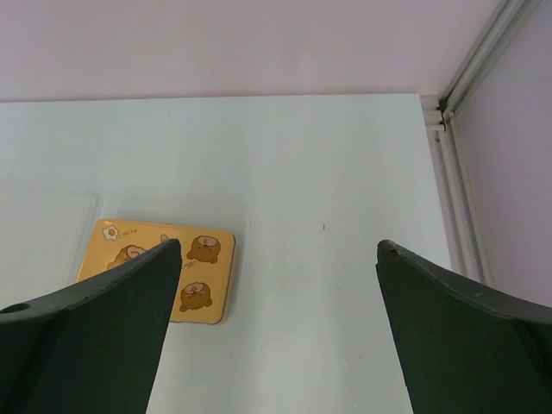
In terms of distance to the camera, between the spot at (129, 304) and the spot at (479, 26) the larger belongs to the spot at (479, 26).
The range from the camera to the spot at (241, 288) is 455 mm.
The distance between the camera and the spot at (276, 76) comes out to 544 mm.
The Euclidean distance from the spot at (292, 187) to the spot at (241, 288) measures 166 mm.
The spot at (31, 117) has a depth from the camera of 586 mm.
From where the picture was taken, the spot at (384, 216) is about 484 mm away.
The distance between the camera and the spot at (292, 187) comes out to 510 mm.
